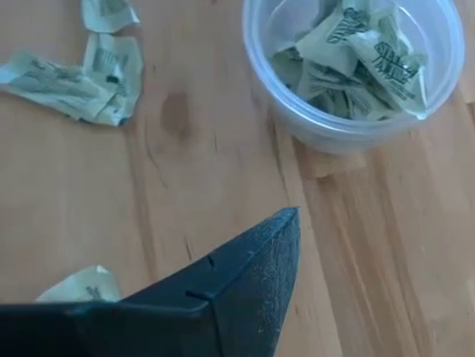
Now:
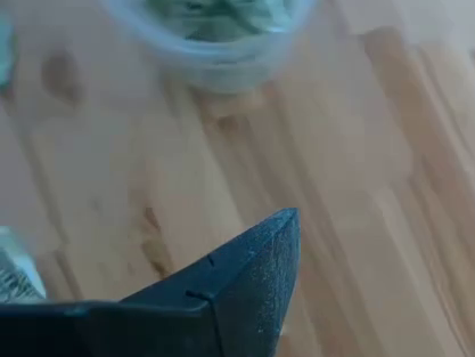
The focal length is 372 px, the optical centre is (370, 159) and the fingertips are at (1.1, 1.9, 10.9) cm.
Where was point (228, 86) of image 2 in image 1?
[333, 149]
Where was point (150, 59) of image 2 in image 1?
[261, 103]
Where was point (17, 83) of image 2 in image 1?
[139, 117]
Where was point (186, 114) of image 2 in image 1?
[287, 167]
